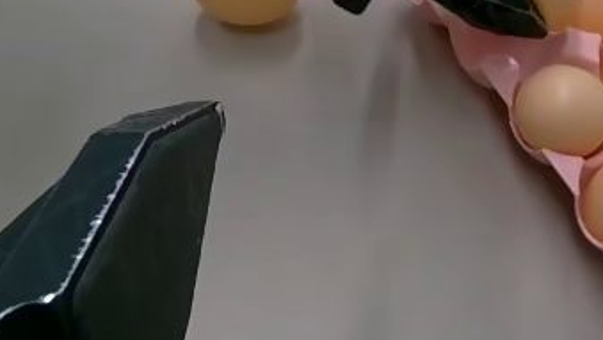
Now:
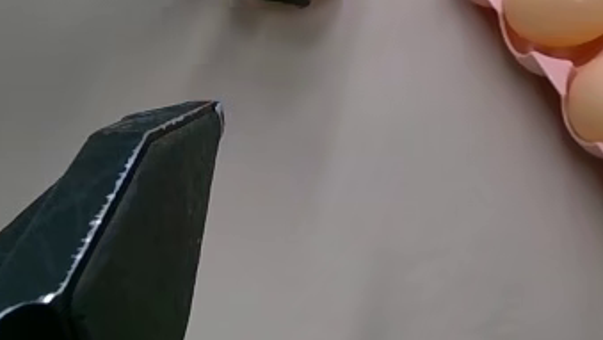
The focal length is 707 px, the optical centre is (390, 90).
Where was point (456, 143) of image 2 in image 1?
[412, 155]
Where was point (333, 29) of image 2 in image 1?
[294, 49]
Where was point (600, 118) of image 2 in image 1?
[545, 126]
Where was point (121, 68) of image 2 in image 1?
[88, 89]
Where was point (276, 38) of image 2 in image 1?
[239, 58]
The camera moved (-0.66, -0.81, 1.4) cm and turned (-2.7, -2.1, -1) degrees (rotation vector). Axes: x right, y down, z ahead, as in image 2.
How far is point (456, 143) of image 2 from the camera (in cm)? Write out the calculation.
In image 1: (412, 155)
Lens distortion: small
Without the rotation = (412, 155) rotated by (2.7, 2.1, 1) degrees = (437, 122)
Disparity in y = 122 - 143 = -21 px
Pixels from centre = 122 - 90 = 32 px
Depth = (focal length · move down - pixels from centre · move ahead) / disparity = (707 · (-0.81) - 32 · 1.4) / (-21) = (-572.67 - 44.8) / (-21) = -617.47 / (-21) = 29.4 cm
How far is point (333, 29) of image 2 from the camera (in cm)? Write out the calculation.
In image 1: (294, 49)
Lens distortion: small
Without the rotation = (294, 49) rotated by (2.7, 2.1, 1) degrees = (321, 14)
Disparity in y = 14 - 29 = -15 px
Pixels from centre = 14 - 90 = -76 px
Depth = (focal length · move down - pixels from centre · move ahead) / disparity = (707 · (-0.81) - (-76) · 1.4) / (-15) = (-572.67 - (-106.4)) / (-15) = -466.27 / (-15) = 31.1 cm
